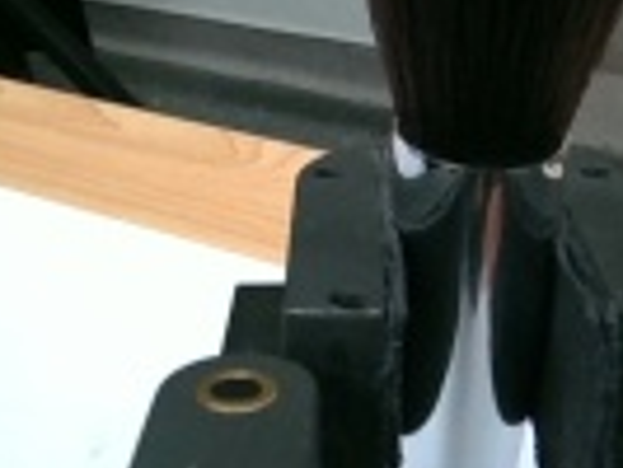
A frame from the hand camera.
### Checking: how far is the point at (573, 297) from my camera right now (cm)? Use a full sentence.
Relative to the camera, the point at (573, 297) sits at a depth of 8.3 centimetres.

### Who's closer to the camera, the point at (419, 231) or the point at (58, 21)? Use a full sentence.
Comparing the point at (419, 231) with the point at (58, 21), the nearer to the camera is the point at (419, 231).

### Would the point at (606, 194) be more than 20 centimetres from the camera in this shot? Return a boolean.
False

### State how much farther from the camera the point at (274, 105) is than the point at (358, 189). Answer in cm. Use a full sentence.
The point at (274, 105) is more remote from the camera than the point at (358, 189) by 154.0 centimetres.

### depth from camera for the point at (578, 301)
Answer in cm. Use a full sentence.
Looking through the camera, the point at (578, 301) is about 8.2 centimetres away.

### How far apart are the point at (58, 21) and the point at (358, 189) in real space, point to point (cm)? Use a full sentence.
From the point at (58, 21) to the point at (358, 189) it is 160.8 centimetres.

